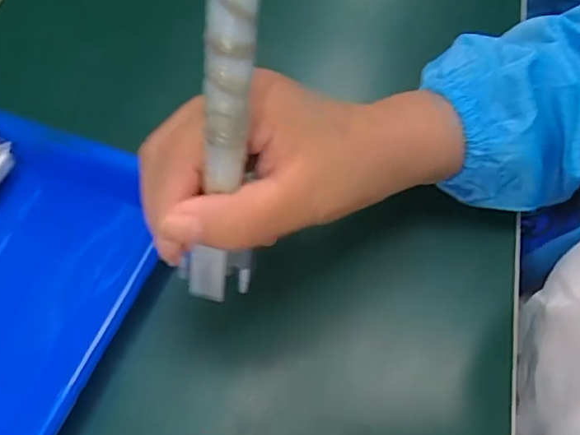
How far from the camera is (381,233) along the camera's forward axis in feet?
1.14

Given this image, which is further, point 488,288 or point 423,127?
point 488,288

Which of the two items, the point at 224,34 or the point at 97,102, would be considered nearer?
the point at 224,34

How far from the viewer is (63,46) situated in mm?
743

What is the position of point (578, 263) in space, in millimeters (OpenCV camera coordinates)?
(126, 20, 240)

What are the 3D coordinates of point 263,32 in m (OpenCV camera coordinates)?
(-0.057, -0.408, 1.211)

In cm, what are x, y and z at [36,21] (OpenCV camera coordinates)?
(-31.6, -24.9, 72.0)

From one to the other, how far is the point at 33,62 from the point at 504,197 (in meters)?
0.67

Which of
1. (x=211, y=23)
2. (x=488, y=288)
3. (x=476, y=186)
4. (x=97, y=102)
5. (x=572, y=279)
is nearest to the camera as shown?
(x=211, y=23)

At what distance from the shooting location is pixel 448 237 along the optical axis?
34.4cm

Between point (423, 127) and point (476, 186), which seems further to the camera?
point (476, 186)

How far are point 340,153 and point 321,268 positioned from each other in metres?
0.13

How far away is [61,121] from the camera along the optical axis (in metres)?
0.81

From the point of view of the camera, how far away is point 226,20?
17.8 cm

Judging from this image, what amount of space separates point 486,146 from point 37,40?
25.57 inches

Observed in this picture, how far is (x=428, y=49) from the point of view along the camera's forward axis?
4.637ft

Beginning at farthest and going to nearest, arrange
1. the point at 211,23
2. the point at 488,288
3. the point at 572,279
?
the point at 488,288 > the point at 572,279 > the point at 211,23

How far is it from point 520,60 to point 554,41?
0.176 ft

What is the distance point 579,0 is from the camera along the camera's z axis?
772mm

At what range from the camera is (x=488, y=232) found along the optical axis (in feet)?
1.12

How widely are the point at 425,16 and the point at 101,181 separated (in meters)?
1.13

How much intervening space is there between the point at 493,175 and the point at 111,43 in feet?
1.94

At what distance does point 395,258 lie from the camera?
1.151 ft
